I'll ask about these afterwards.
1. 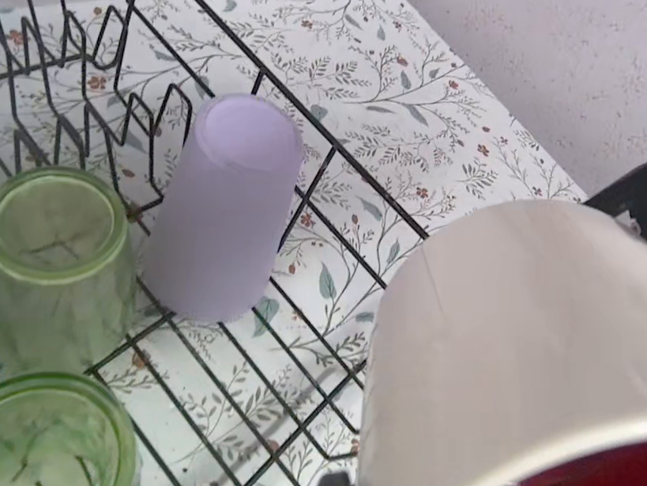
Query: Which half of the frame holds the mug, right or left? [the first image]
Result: right
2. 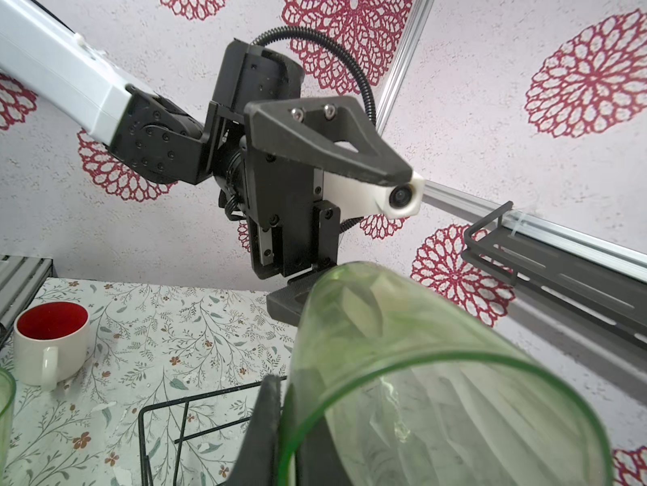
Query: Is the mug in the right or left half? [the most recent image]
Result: left
